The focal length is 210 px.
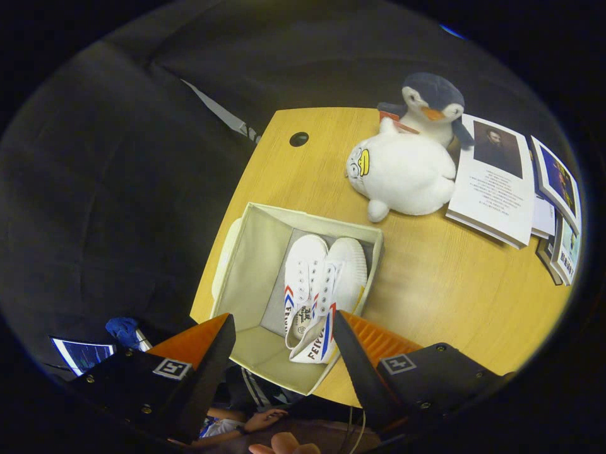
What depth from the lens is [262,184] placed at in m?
0.570

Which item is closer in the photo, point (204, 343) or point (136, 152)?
point (204, 343)

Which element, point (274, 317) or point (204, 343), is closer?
point (204, 343)

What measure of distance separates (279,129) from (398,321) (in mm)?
686

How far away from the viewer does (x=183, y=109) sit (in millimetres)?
551

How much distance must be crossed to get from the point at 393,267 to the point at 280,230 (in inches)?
8.82

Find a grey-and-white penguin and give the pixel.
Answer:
(433, 104)

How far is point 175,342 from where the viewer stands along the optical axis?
0.084 m

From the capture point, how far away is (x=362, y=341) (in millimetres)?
99

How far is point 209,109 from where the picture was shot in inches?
25.24

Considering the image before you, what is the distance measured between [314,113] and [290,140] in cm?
14.1

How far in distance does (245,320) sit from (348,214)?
323 mm

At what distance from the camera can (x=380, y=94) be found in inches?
15.57

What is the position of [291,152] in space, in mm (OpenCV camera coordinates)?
(-29, -246, 557)

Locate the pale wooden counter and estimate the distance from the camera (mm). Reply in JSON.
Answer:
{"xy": [440, 290], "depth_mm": 283}

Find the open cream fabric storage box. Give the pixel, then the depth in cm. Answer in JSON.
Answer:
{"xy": [245, 265], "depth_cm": 32.3}

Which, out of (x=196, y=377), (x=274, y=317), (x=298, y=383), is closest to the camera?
(x=196, y=377)

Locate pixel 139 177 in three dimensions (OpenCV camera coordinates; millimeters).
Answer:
(-552, -207, 530)

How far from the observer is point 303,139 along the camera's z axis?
55.3cm

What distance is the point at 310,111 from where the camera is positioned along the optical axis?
57.6cm
